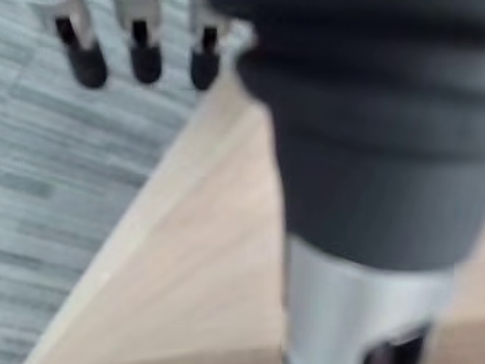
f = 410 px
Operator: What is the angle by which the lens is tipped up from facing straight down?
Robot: About 42 deg.
